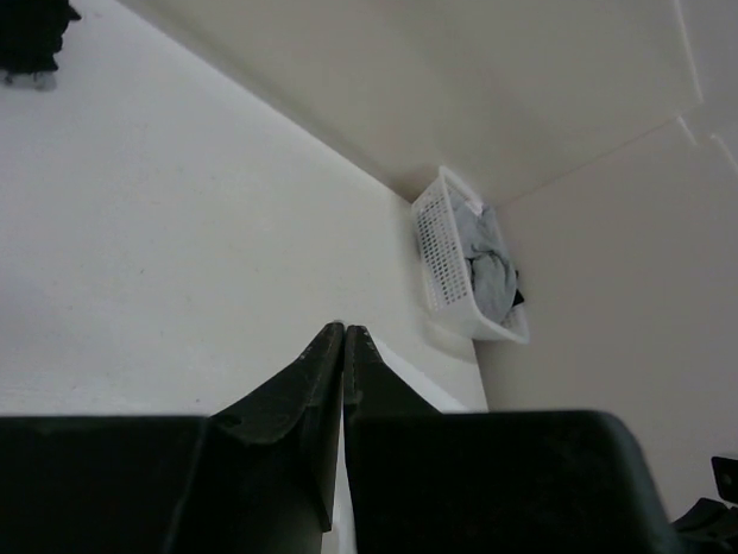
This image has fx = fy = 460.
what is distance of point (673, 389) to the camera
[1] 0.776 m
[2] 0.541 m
[1] 0.776 m
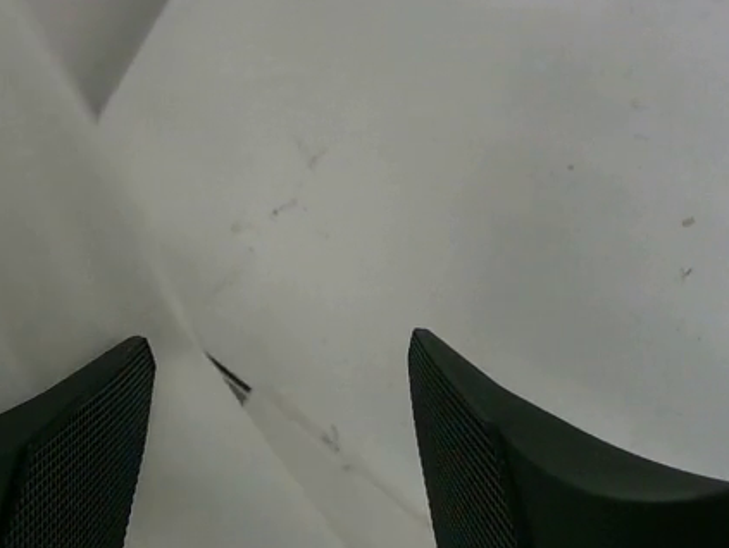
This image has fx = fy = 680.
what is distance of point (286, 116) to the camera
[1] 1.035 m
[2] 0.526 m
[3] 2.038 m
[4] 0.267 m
[2] 0.526 m
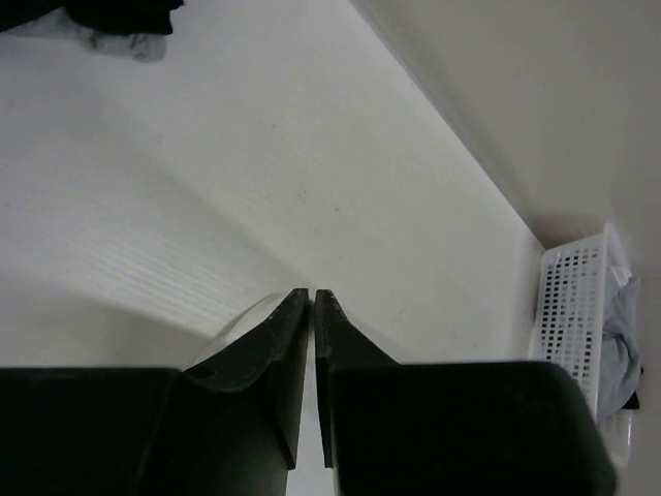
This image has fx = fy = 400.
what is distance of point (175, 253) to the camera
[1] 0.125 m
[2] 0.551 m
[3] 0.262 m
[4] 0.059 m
[3] 0.262 m
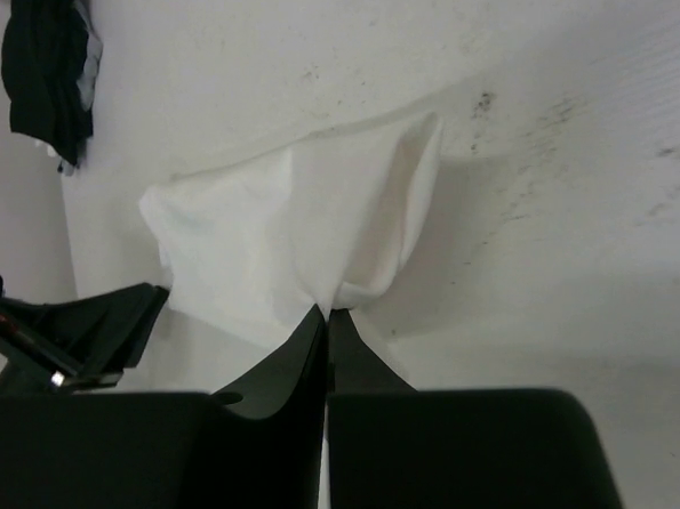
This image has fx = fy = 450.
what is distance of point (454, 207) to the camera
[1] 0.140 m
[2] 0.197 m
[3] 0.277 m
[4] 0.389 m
[2] 0.197 m
